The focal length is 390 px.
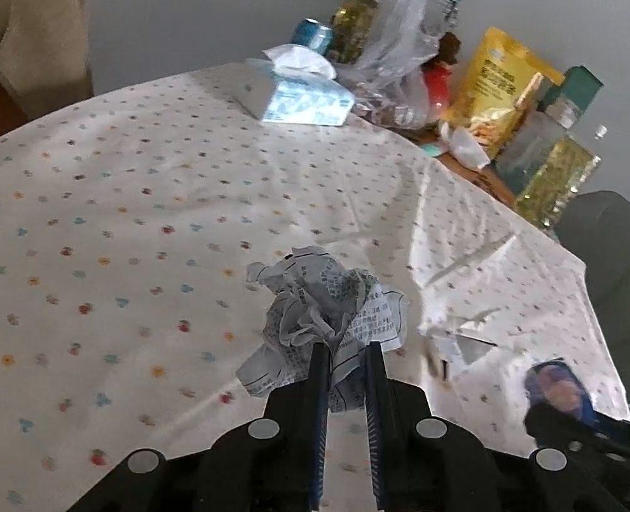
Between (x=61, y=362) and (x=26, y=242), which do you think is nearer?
(x=61, y=362)

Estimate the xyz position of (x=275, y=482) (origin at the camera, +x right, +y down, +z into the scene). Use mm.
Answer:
(-8, 42, 65)

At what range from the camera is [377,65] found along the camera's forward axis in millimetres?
621

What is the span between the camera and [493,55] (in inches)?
26.69

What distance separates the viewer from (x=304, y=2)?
0.925 metres

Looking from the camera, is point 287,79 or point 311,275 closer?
point 311,275

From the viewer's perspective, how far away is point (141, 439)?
5.87 inches

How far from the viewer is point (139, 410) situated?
0.520 feet

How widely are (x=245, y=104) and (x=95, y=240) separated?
0.306 m

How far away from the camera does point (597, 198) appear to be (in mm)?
743

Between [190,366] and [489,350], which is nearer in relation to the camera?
[190,366]

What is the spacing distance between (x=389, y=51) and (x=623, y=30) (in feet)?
2.413

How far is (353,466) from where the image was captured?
0.592 feet

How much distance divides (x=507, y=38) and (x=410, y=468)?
859 millimetres

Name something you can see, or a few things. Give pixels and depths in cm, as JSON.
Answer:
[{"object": "flowered tablecloth", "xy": [58, 243], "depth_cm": 20.1}]

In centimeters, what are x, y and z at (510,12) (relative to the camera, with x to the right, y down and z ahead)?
(49.4, -63.5, 77.4)

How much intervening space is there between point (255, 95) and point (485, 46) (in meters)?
0.535

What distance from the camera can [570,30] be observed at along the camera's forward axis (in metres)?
0.737
